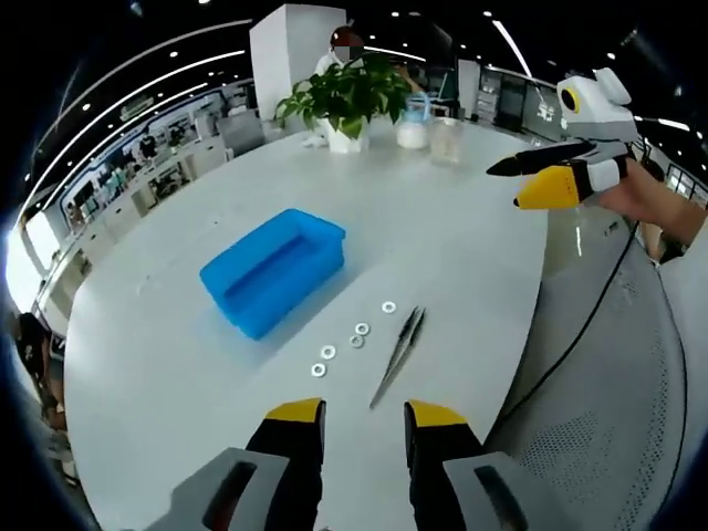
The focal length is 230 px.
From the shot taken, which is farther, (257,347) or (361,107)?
(361,107)

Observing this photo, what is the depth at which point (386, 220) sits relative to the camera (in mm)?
380

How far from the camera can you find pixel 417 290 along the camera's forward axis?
27.9 cm

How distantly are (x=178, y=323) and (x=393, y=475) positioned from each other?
33.7 cm

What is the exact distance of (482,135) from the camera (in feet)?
3.056

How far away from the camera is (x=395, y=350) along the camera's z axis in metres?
0.230

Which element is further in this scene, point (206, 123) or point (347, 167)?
point (206, 123)

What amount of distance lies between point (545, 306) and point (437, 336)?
0.168m

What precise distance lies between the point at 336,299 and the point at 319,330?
0.149 ft

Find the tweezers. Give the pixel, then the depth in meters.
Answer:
(397, 354), 0.226 meters

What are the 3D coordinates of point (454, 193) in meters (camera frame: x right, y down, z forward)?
(0.192, -0.199, 0.448)

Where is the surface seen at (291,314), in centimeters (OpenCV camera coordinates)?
(-8.7, 3.5, 26.5)

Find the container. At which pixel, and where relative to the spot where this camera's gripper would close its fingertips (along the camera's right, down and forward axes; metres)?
(278, 269), offset (-0.128, -0.081, 0.200)

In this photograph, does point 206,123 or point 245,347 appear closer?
point 245,347

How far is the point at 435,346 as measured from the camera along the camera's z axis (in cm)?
22.9

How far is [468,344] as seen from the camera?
8.93 inches

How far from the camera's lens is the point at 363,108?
0.498 metres

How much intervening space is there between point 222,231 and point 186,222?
19.1 centimetres

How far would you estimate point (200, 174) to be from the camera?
1.811m
